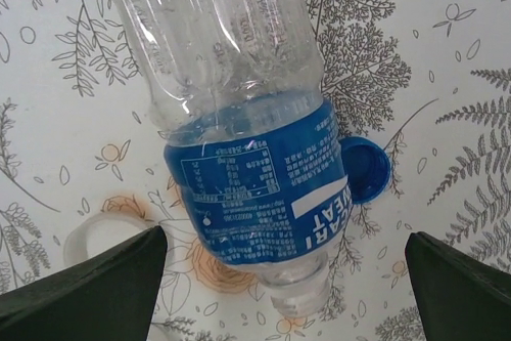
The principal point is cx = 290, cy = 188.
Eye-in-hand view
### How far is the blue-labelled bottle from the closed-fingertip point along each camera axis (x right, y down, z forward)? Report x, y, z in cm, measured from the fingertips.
-1.0, -1.5, -1.8

